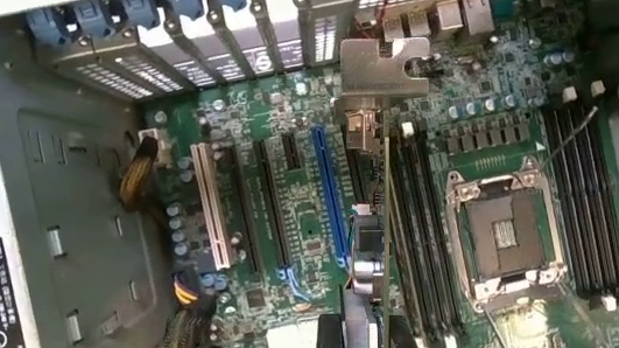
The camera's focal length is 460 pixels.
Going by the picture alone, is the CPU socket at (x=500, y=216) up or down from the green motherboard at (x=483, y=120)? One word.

Down

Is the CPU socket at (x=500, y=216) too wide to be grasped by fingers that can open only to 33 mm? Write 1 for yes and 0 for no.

1

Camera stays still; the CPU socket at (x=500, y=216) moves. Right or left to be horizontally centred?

Left

